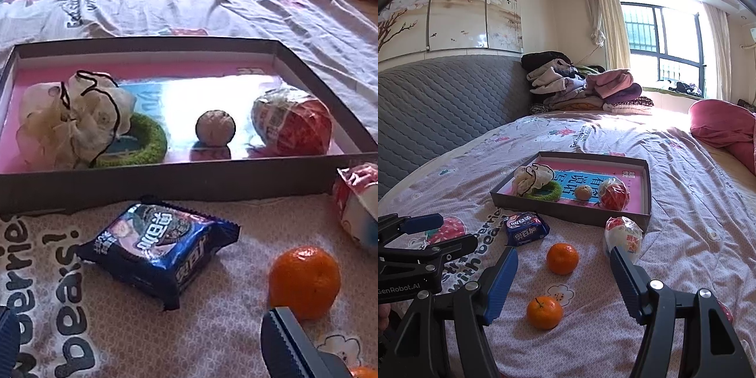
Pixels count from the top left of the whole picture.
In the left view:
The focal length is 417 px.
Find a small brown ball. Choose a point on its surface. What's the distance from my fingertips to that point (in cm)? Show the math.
Where the fingertips would meet: pixel (143, 312), depth ≈ 13.1 cm
Small brown ball: pixel (214, 127), depth ≈ 31.0 cm
Ahead = object depth - fingertip depth = 31.0 - 13.1 = 17.9 cm
Right of the fingertips ≈ 5.3 cm
Down from the fingertips ≈ -9.3 cm
Total distance = sqrt(ahead^2 + right^2 + down^2) = sqrt(17.9^2 + 5.3^2 + (-9.3)^2) = 20.9 cm
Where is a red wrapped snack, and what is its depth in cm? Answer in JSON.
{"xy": [293, 121], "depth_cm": 28.8}
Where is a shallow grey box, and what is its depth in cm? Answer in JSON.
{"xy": [151, 185], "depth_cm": 27.1}
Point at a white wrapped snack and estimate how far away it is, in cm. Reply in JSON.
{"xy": [376, 209], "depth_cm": 22.6}
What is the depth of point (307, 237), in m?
0.258
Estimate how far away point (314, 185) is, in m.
0.291
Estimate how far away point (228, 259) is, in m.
0.242
